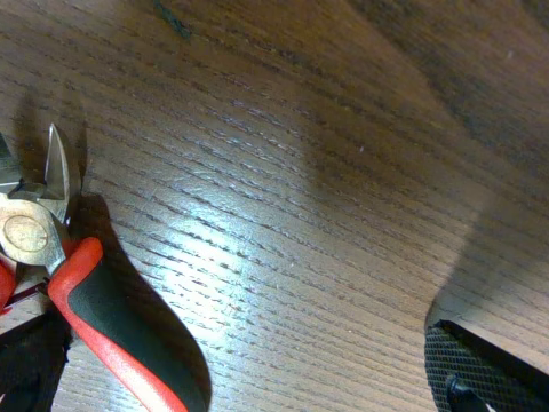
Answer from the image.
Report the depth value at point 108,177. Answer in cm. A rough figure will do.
That's 7 centimeters.
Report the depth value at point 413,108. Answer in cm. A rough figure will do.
That's 7 centimeters.
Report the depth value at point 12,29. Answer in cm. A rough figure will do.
That's 6 centimeters.
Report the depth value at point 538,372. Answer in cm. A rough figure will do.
That's 7 centimeters.
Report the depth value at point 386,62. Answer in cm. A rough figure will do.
That's 7 centimeters.
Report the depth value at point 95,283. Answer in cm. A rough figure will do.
That's 7 centimeters.
